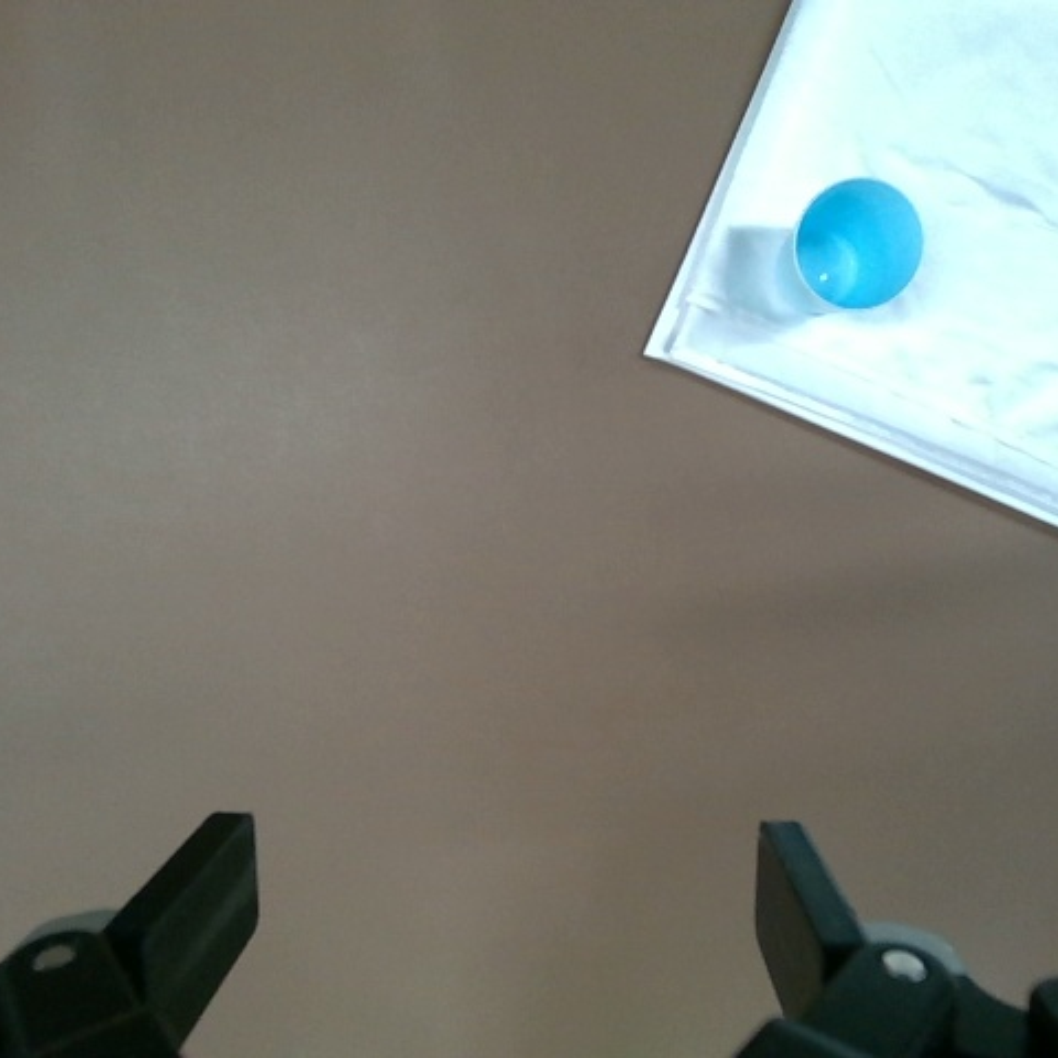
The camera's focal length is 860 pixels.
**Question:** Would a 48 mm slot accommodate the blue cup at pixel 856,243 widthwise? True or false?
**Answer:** False.

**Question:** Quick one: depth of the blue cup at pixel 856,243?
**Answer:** Roughly 521 mm.

